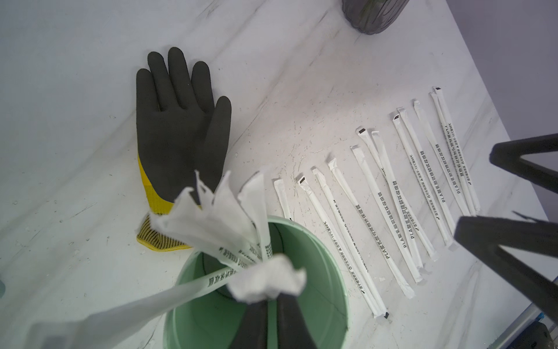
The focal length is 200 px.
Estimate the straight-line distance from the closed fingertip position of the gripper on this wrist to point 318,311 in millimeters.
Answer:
81

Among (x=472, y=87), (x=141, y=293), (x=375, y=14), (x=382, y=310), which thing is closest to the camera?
(x=141, y=293)

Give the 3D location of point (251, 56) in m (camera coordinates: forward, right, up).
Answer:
(0.302, -0.035, 0.167)

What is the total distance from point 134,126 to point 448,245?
20.23 inches

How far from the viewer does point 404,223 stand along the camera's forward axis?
1.031ft

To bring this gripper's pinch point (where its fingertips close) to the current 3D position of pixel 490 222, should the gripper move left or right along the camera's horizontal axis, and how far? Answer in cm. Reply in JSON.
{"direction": "right", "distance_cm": 10.5}

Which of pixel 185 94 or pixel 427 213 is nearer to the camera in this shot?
pixel 185 94

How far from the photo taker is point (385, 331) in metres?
0.29

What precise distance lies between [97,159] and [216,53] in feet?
0.67

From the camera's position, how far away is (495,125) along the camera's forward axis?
1.325 feet

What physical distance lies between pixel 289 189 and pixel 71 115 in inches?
11.33

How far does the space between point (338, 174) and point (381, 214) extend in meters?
0.10

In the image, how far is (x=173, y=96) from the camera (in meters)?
0.25

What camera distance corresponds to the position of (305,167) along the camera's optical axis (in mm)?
297

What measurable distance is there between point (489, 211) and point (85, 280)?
63.6 cm

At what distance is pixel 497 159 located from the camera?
0.502ft

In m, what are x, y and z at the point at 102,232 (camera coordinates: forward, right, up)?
(0.230, -0.202, -0.066)

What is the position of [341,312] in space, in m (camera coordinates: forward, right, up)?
(0.128, 0.044, -0.086)

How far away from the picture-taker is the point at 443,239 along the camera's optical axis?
333 millimetres

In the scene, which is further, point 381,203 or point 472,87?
point 472,87

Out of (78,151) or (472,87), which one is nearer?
(78,151)

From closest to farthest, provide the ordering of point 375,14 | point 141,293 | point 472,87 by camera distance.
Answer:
point 141,293, point 375,14, point 472,87

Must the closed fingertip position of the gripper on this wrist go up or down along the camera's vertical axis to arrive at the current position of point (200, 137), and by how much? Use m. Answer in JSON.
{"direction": "up", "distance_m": 0.092}

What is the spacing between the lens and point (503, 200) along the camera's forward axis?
37.8 centimetres

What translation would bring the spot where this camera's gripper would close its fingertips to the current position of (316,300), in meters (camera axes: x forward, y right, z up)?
(0.062, 0.034, -0.046)

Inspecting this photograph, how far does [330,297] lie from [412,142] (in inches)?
12.64

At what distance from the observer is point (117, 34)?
0.26 metres
